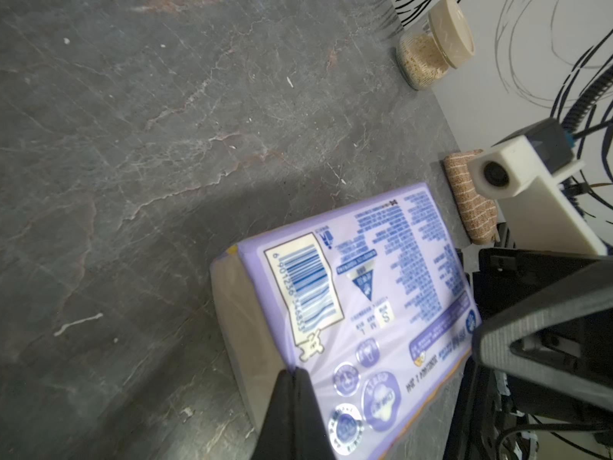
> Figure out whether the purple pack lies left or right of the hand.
Right.
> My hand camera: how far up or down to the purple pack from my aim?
1.7cm up.
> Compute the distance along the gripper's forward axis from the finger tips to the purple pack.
2.1cm.
